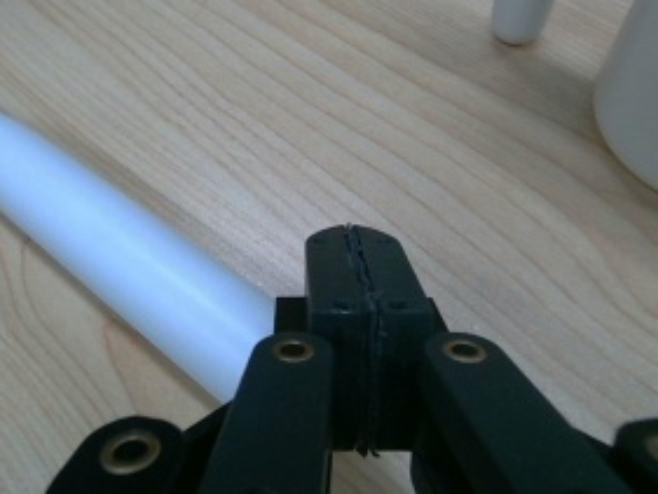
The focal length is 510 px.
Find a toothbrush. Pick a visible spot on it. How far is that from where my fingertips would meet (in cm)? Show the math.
Where the fingertips would meet: at (346, 265), depth ~ 11.2 cm
Toothbrush: at (181, 298), depth ~ 10.5 cm
Ahead = object depth - fingertip depth = 10.5 - 11.2 = -0.7 cm
Right of the fingertips ~ -3.5 cm
Down from the fingertips ~ 0.6 cm
Distance = sqrt(ahead**2 + right**2 + down**2) = sqrt((-0.7)**2 + (-3.5)**2 + 0.6**2) = 3.6 cm
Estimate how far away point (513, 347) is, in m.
0.122
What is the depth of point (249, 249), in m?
0.143
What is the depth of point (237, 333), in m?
0.095
